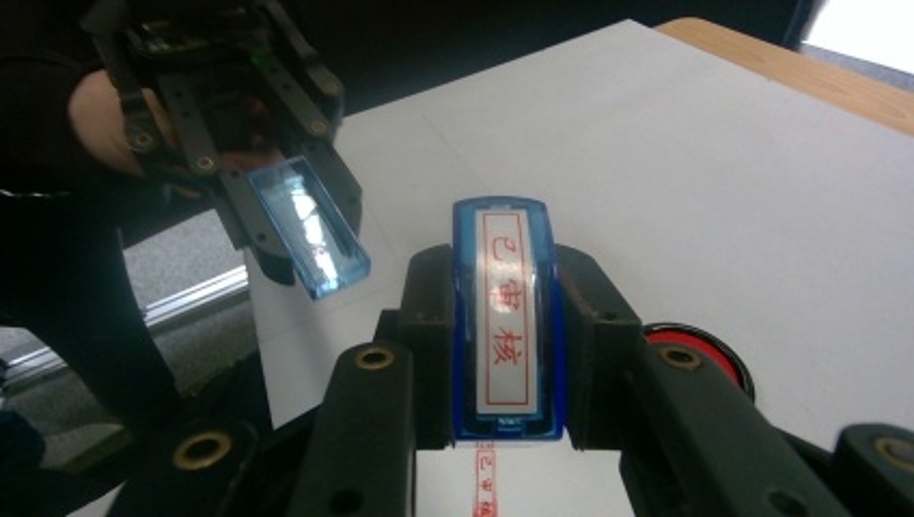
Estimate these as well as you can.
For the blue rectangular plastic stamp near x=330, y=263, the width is 22mm.
